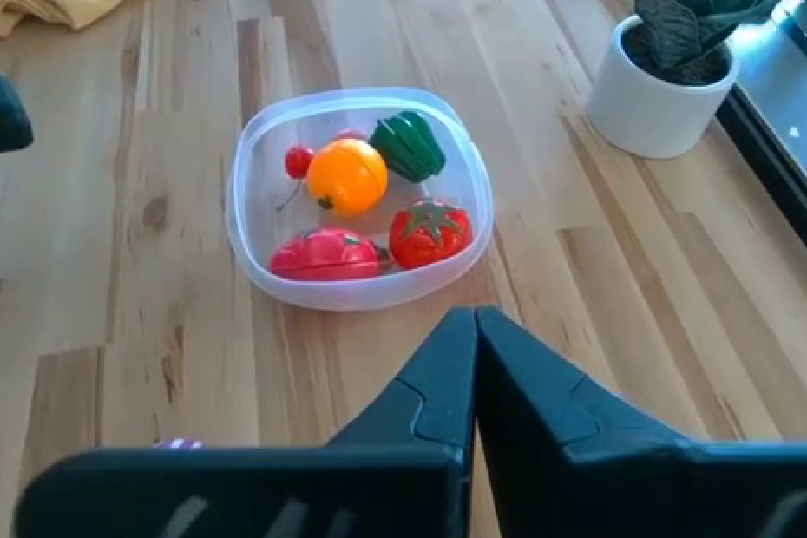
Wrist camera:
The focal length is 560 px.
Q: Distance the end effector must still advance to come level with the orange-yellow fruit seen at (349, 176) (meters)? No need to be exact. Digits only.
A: 0.29
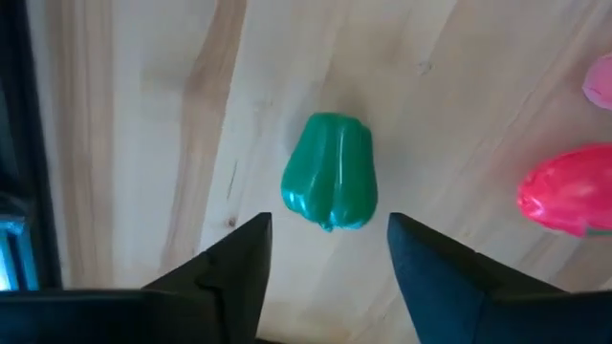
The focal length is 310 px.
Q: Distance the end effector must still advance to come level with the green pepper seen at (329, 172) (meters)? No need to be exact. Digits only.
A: 0.03
